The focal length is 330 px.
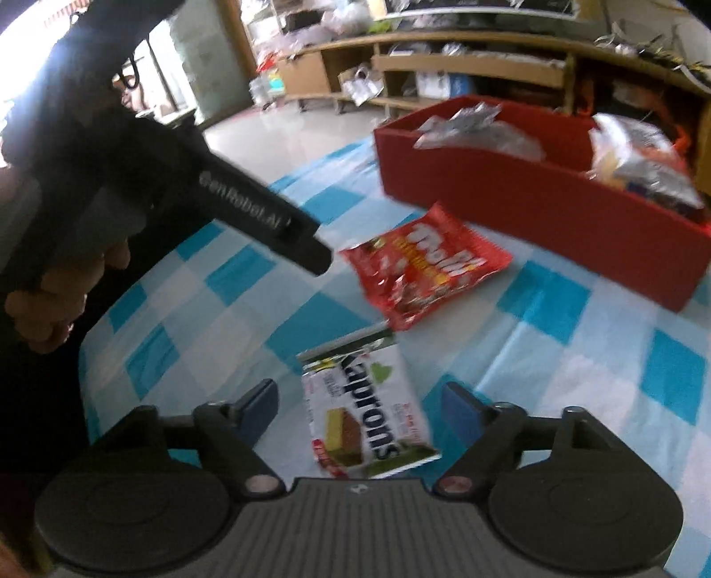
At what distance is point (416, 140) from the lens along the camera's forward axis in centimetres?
23.3

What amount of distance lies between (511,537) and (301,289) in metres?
0.22

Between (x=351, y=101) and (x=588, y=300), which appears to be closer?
(x=588, y=300)

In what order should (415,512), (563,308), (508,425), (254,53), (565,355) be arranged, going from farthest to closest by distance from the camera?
(254,53) → (563,308) → (565,355) → (508,425) → (415,512)

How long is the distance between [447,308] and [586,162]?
0.27 metres

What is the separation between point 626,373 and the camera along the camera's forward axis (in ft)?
0.49

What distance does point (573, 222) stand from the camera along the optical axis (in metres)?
0.19

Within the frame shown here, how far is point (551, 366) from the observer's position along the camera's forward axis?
0.550 feet

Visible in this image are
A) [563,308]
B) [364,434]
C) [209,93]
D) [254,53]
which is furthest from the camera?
[209,93]

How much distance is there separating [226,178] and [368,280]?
0.13 meters

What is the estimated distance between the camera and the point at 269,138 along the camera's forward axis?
1.49 meters

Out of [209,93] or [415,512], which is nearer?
[415,512]

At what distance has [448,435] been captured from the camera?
0.506 feet

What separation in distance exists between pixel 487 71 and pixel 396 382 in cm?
97.3

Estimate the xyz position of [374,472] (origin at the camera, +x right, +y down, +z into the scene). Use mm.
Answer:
(6, 62, 117)

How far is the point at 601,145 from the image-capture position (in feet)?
0.69

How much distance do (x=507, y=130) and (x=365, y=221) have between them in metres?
0.16

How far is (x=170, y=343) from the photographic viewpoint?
0.778 feet

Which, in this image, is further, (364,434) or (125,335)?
(125,335)

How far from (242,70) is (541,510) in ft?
10.25

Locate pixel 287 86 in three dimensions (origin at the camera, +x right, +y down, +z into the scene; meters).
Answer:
(-0.402, -1.251, 1.522)

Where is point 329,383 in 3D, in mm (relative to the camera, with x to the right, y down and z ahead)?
(-13, 32, 141)

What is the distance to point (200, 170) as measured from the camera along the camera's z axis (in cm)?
9.7
